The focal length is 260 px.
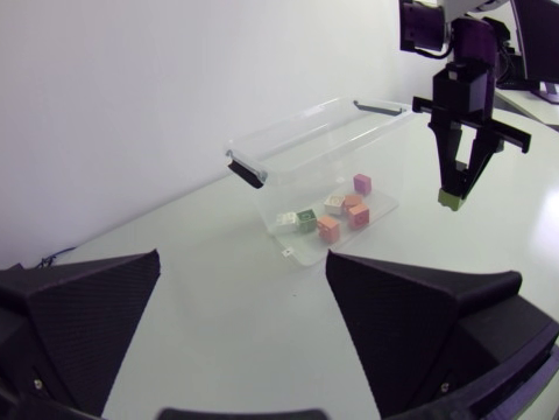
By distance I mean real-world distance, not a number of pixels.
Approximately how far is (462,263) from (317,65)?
0.696 metres

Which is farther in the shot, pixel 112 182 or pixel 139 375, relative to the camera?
pixel 112 182

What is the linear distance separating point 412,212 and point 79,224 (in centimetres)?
80.2

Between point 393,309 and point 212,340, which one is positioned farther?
point 212,340

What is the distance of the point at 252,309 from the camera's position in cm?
35.4

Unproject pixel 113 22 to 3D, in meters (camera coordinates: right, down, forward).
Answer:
(-0.381, -0.446, 0.417)

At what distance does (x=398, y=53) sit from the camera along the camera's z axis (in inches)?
35.32

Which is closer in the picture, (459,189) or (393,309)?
(393,309)

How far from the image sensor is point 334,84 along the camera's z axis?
0.803 meters

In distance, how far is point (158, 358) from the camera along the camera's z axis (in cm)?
29.9

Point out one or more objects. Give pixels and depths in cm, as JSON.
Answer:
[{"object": "black latch", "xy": [246, 173], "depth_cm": 34.6}, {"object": "container", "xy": [287, 128], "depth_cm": 45.5}]

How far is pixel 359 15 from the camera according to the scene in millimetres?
738

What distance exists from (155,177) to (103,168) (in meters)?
0.147

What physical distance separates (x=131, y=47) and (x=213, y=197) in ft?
1.445

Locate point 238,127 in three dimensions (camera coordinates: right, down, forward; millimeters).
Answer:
(-112, -229, 704)

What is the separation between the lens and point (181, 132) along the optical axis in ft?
2.066

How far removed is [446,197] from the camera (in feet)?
0.909

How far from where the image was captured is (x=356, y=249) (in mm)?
406
